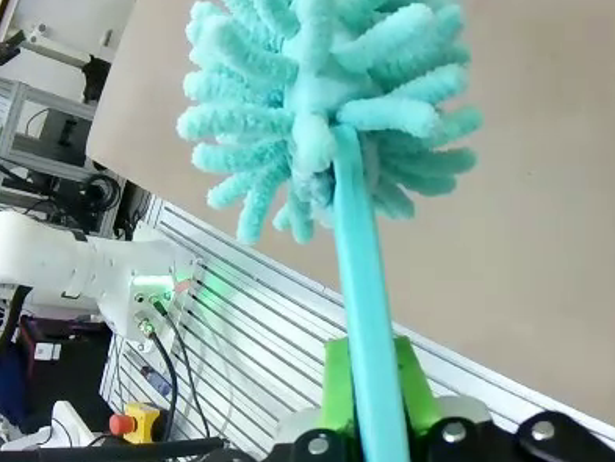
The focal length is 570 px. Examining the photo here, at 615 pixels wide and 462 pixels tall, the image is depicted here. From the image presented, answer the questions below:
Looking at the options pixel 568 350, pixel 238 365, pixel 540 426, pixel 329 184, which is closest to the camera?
pixel 540 426

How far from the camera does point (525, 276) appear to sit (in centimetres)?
51.8

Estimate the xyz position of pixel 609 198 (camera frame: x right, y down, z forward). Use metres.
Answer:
(0.268, -0.028, 0.458)

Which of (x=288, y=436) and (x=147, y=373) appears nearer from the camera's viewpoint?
(x=288, y=436)

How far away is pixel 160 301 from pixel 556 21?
0.764 metres

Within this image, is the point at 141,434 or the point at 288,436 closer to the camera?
the point at 288,436

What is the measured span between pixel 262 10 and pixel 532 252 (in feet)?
1.449

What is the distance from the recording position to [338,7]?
138 millimetres

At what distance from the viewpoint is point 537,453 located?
0.307ft

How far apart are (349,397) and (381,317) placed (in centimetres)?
1.8

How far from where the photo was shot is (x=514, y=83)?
0.548 metres

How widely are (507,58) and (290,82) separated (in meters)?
0.486

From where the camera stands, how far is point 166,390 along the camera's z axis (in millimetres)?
965

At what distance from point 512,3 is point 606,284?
12.47 inches

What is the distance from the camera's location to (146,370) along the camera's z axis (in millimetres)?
1042

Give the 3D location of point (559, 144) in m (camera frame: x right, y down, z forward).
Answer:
(0.239, -0.081, 0.502)

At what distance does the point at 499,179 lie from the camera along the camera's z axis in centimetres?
55.1

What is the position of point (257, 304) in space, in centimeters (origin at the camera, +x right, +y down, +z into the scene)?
(-7.6, 11.1, 85.4)

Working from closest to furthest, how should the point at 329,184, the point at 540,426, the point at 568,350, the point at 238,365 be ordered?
the point at 540,426
the point at 329,184
the point at 568,350
the point at 238,365

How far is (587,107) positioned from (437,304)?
254mm

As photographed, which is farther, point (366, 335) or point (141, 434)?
point (141, 434)

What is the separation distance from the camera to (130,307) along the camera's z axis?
965mm

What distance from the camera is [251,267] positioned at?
0.875 metres
